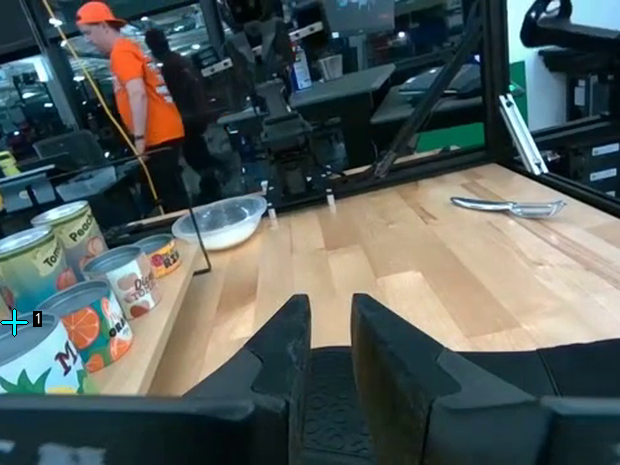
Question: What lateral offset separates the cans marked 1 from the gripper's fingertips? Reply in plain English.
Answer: Relative to the jaws, the side-to-side position of the cans marked 1 is 195 mm to the left.

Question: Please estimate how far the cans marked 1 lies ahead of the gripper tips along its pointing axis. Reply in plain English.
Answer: Along where the gripper points, the separation between its tips and the cans marked 1 is 145 mm.

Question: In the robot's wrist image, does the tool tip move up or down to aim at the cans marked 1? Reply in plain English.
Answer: Seen from the hand camera, aiming at the cans marked 1 calls for a shift down.

